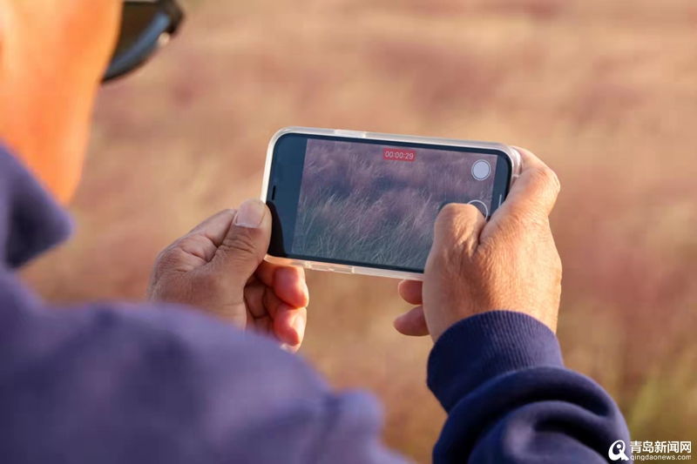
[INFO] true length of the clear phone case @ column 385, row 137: 16.1 cm.
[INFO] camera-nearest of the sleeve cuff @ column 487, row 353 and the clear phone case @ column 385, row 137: The sleeve cuff.
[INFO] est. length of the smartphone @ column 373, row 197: 15.3 cm.
